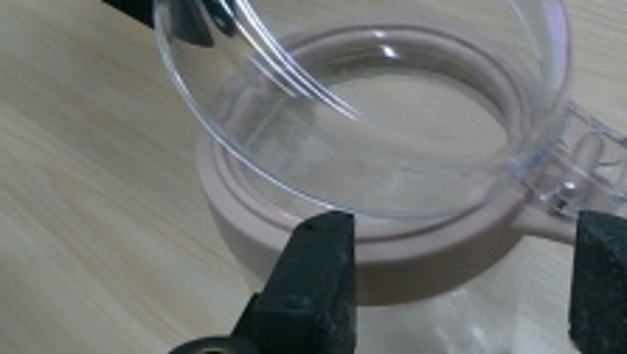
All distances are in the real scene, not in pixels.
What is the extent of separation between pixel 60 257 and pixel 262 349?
0.200m

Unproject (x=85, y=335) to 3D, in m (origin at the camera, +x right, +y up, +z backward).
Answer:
(-0.078, -0.056, -0.223)

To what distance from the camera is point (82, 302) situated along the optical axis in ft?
0.765

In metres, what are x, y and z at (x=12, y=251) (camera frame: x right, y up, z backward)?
(-0.114, -0.030, -0.255)

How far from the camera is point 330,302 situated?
2.90 inches

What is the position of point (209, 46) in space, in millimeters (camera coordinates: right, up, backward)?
(-19, 24, -120)

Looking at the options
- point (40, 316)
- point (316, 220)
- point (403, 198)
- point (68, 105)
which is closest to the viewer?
point (316, 220)

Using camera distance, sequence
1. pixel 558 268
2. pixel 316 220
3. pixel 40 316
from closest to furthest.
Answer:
pixel 316 220 → pixel 558 268 → pixel 40 316

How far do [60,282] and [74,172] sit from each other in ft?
0.188

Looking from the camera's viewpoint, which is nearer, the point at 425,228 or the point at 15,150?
the point at 425,228

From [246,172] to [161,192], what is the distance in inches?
5.51

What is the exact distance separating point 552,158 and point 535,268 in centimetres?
10.0

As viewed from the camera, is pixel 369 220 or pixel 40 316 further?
pixel 40 316

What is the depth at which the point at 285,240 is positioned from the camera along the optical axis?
0.362 feet

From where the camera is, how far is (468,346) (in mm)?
188

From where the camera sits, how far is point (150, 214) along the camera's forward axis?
256mm

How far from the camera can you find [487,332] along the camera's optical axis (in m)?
0.190

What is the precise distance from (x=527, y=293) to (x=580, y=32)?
158 mm

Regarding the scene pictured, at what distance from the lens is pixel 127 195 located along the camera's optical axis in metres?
0.267

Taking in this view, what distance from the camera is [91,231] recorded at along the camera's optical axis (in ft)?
0.837

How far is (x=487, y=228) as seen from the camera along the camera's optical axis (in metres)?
0.115

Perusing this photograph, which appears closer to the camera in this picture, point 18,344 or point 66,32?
point 18,344

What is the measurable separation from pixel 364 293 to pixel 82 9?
1.013 feet
